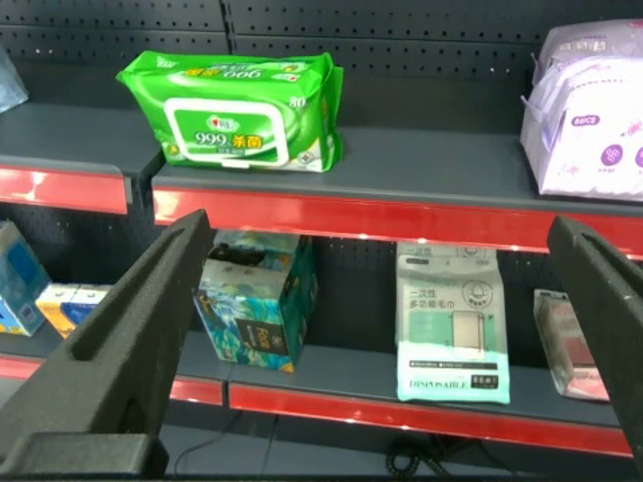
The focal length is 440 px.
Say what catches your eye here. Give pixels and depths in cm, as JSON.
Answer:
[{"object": "green wipes pack", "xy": [232, 110], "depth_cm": 40.6}]

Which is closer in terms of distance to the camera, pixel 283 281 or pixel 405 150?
pixel 405 150

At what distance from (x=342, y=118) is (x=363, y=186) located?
0.519ft

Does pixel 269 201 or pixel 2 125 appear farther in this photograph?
pixel 2 125

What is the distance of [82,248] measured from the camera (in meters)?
0.876

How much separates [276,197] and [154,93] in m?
0.144

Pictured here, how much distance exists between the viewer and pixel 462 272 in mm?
716

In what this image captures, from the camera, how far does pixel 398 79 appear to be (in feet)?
2.057

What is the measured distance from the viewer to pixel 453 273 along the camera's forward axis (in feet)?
2.352

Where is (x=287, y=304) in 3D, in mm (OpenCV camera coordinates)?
(-49, 93, 644)

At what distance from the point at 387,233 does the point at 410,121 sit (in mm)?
184

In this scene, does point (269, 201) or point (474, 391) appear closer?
point (269, 201)

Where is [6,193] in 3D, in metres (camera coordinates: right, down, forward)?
(-0.333, -0.050, 0.486)

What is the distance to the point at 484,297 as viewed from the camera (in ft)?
2.259

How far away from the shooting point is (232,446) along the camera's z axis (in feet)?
3.203

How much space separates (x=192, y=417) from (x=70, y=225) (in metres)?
0.499

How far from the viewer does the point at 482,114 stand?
543mm

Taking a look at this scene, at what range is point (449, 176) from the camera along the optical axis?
438 mm
